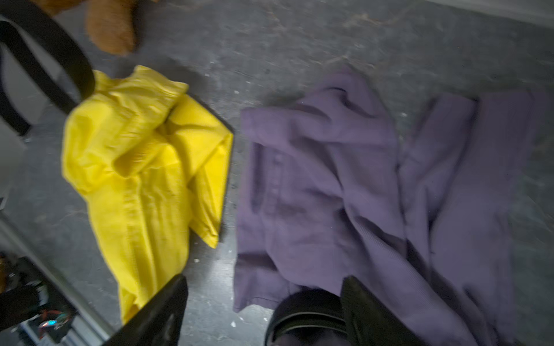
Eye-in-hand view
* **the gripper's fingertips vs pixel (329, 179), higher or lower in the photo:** lower
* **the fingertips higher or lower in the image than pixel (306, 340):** higher
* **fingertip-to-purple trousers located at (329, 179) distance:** 0.196 meters
